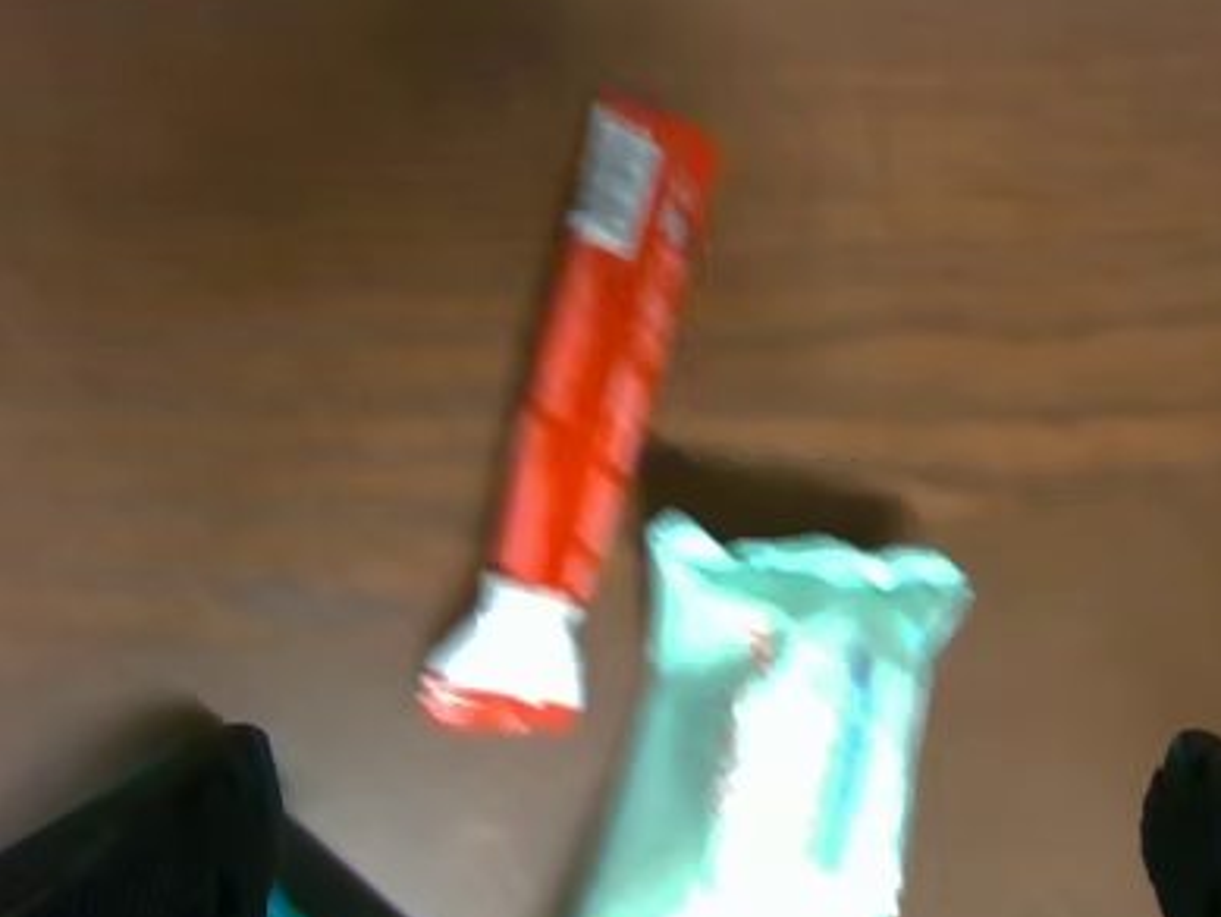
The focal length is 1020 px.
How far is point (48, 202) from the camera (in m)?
0.208
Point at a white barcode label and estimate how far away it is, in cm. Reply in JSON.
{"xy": [619, 158], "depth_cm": 24.7}
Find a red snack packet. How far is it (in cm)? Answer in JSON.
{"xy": [500, 676], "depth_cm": 22.4}
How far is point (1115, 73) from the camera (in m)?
0.317
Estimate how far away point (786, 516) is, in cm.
26.5
